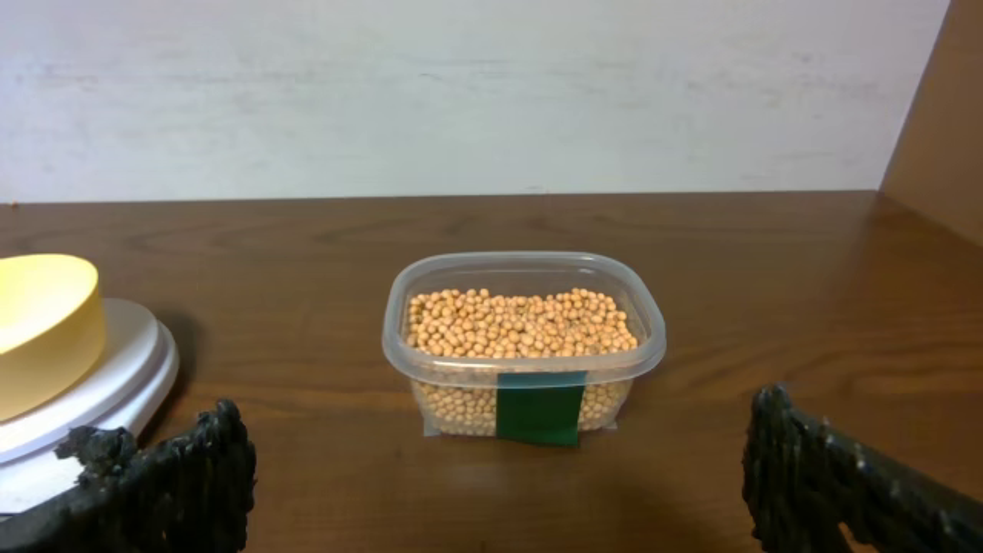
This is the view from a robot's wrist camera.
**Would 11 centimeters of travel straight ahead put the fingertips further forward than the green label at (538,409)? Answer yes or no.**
No.

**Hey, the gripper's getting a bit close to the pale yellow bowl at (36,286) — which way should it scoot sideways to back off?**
Right.

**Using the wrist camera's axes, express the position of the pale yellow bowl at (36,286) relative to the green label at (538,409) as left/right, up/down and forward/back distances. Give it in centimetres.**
Left by 31.4 centimeters, up by 6.5 centimeters and forward by 4.3 centimeters.

